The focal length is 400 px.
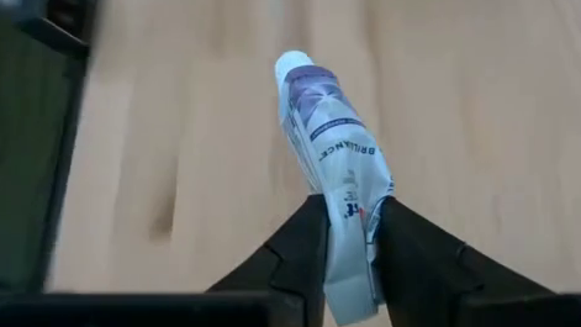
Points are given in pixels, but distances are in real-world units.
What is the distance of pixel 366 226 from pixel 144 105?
25.7 centimetres

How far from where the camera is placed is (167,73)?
1.033ft

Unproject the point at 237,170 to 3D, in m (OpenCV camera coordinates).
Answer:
(-0.035, 0.005, 0.273)

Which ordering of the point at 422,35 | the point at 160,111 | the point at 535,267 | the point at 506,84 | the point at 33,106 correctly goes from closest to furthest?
the point at 535,267
the point at 506,84
the point at 422,35
the point at 160,111
the point at 33,106

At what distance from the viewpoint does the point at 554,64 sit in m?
0.245

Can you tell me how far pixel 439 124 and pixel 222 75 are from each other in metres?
0.159

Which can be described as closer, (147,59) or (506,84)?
(506,84)

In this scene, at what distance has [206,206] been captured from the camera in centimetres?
27.0

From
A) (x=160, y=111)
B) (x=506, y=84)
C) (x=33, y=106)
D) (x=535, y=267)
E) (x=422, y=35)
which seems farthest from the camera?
(x=33, y=106)

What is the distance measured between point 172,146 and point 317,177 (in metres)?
0.209

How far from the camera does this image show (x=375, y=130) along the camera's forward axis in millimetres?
259

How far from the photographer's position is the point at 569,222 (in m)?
0.215

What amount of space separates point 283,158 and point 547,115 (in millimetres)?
166

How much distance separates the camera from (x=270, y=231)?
25.4 cm

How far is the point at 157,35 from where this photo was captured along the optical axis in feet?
1.084

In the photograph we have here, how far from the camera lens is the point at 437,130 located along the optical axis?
0.250 metres

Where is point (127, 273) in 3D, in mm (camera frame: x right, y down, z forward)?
(-105, 71, 268)

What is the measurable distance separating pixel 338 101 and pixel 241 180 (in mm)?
166

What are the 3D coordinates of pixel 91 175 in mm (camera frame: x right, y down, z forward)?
(-145, 9, 300)

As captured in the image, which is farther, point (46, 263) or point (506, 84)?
point (46, 263)

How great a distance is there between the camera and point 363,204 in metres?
0.096

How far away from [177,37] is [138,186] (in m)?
0.124

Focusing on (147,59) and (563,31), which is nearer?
(563,31)
